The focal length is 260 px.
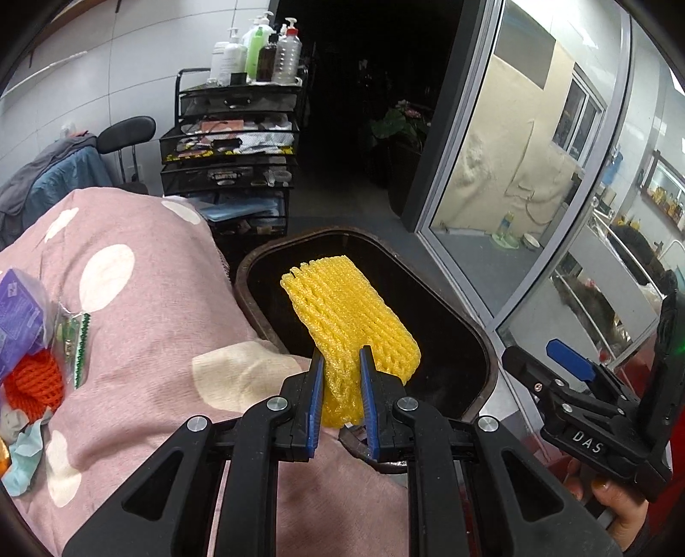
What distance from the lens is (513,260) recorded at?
1644 millimetres

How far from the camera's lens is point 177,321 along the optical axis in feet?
0.509

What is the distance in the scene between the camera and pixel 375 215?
1.795m

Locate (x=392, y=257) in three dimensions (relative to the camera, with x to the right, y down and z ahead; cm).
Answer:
(6.7, -4.1, 35.2)

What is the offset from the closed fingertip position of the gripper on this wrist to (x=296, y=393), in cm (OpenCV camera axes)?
(-1.6, 0.1, -4.6)

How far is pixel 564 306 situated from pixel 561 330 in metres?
0.099

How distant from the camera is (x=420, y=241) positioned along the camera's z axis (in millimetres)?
1635

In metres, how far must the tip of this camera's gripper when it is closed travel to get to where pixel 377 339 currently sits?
0.020

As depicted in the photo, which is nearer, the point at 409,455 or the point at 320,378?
the point at 409,455

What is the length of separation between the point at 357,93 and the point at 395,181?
179.0cm

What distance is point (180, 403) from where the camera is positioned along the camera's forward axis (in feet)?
0.346

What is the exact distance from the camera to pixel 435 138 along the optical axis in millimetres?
1260

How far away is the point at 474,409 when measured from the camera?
0.208 meters

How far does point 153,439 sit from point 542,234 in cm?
287.6

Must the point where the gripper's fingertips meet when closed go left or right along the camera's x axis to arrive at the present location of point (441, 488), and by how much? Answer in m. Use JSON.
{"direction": "right", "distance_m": 0.022}

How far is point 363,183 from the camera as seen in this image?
2.186m

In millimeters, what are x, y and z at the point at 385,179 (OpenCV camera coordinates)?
(355, -927, 2114)

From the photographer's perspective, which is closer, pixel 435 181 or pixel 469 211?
pixel 435 181

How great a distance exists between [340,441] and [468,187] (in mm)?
1669

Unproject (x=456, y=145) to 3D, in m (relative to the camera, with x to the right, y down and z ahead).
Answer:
(0.623, -0.785, 1.206)

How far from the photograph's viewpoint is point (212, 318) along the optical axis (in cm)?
18.4

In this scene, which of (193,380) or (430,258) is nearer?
(193,380)

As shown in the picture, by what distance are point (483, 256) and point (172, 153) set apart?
1.738 m

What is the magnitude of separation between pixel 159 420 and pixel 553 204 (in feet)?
8.961

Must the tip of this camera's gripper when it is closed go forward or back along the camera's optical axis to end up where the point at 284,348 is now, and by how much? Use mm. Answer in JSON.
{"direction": "forward", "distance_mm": 98}

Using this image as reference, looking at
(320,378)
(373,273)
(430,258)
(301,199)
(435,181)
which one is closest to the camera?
(320,378)

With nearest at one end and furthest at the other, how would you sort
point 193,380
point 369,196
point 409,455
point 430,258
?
point 409,455, point 193,380, point 430,258, point 369,196
